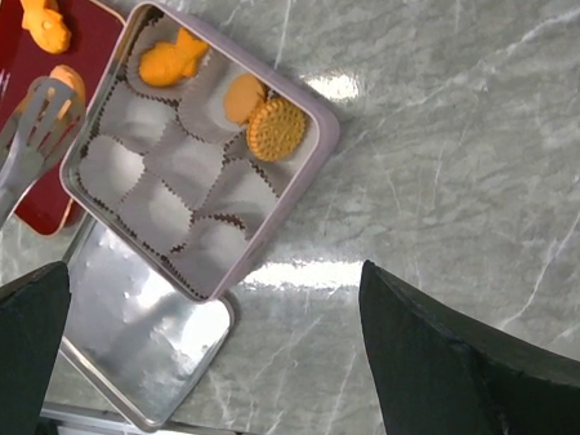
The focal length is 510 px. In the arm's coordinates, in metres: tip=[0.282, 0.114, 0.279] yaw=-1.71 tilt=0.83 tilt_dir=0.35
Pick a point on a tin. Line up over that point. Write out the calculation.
Tin: pixel (322, 145)
Spot straight below the gripper: (387, 185)
Gap right in the image: about -0.039 m
Gap up in the image: about 0.030 m
Image right, in the arm's axes = (cos(yaw), sin(yaw)) = (cos(-1.71), sin(-1.71)) = (-0.139, -0.990)
Image up, in the arm's axes = (-sin(yaw), cos(yaw)) = (0.990, -0.139)
Move = gap right * image right + gap up * image up = -0.039 * (-0.139, -0.990) + 0.030 * (0.990, -0.139) = (0.035, 0.034) m
Target = tip + move = (0.282, 0.114) + (0.035, 0.034) = (0.317, 0.148) m
Distance to move = sqrt(0.035^2 + 0.034^2) = 0.049 m
Lined up already (within 0.02 m)? 0.049 >= 0.02, so no
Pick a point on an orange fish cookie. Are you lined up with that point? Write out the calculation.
Orange fish cookie: pixel (172, 58)
Spot straight below the gripper: (387, 185)
Gap right in the image: about -0.174 m
Gap up in the image: about 0.099 m
Image right, in the arm's axes = (cos(yaw), sin(yaw)) = (cos(-1.71), sin(-1.71)) = (-0.139, -0.990)
Image up, in the arm's axes = (-sin(yaw), cos(yaw)) = (0.990, -0.139)
Move = gap right * image right + gap up * image up = -0.174 * (-0.139, -0.990) + 0.099 * (0.990, -0.139) = (0.122, 0.158) m
Target = tip + move = (0.282, 0.114) + (0.122, 0.158) = (0.404, 0.272) m
Distance to move = sqrt(0.122^2 + 0.158^2) = 0.200 m
Lined up (within 0.02 m)? 0.200 >= 0.02, so no
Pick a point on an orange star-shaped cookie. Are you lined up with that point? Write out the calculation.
Orange star-shaped cookie: pixel (45, 20)
Spot straight below the gripper: (387, 185)
Gap right in the image: about -0.313 m
Gap up in the image: about 0.143 m
Image right, in the arm's axes = (cos(yaw), sin(yaw)) = (cos(-1.71), sin(-1.71)) = (-0.139, -0.990)
Image up, in the arm's axes = (-sin(yaw), cos(yaw)) = (0.990, -0.139)
Move = gap right * image right + gap up * image up = -0.313 * (-0.139, -0.990) + 0.143 * (0.990, -0.139) = (0.185, 0.290) m
Target = tip + move = (0.282, 0.114) + (0.185, 0.290) = (0.467, 0.404) m
Distance to move = sqrt(0.185^2 + 0.290^2) = 0.344 m
Lined up (within 0.02 m)? 0.344 >= 0.02, so no
